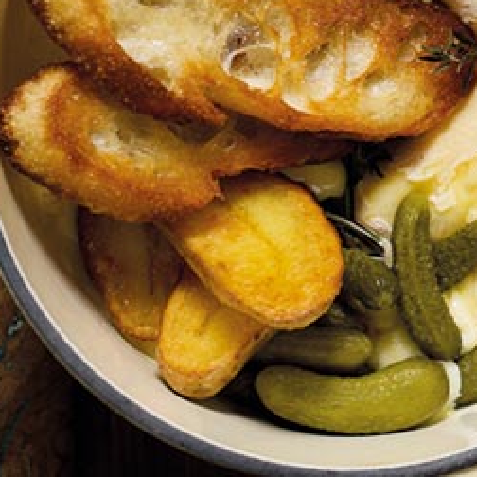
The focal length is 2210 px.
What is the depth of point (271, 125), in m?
0.58
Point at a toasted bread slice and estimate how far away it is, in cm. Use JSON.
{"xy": [243, 35], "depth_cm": 57.0}
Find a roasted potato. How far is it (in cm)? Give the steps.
Position in the image: (264, 250)
Endpoints: (195, 211), (335, 292)
Size in pixels = √((335 − 195)² + (292 − 211)²) = 162 px
Real size ≈ 4.2 cm
Depth = focal length × real size ÷ size in pixels = 2210 × 4.2 ÷ 162 = 57.3 cm
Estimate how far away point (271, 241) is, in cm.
57.1
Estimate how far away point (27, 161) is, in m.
0.56
